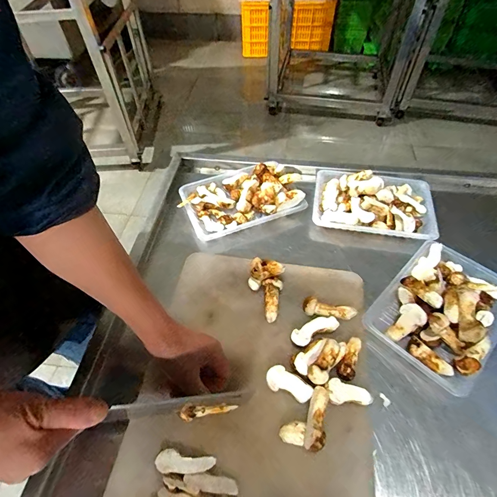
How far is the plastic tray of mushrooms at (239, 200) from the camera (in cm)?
59.6
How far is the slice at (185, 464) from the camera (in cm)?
35.5
